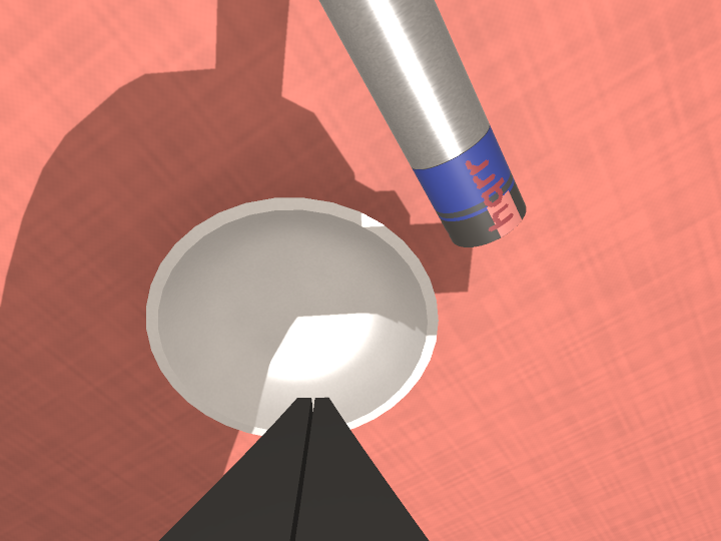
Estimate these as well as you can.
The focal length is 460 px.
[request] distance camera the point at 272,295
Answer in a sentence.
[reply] The estimated depth of the point at 272,295 from the camera is 136 mm.
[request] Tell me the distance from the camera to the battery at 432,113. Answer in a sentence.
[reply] Measured from the camera, the battery at 432,113 is 99 mm away.
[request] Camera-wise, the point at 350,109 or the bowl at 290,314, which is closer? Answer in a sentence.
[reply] Looking at the point at 350,109 and the bowl at 290,314, the camera sits closer to the point at 350,109.
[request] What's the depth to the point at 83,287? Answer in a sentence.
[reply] Along the camera's viewing axis, the point at 83,287 is 135 mm out.
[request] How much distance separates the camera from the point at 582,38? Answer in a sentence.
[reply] The distance between the lens and the point at 582,38 is 114 mm.
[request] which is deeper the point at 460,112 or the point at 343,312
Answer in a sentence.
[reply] In this photo, of the point at 460,112 and the point at 343,312, the more distant one is the point at 343,312.
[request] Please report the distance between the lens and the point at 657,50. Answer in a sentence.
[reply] The estimated depth of the point at 657,50 from the camera is 117 mm.
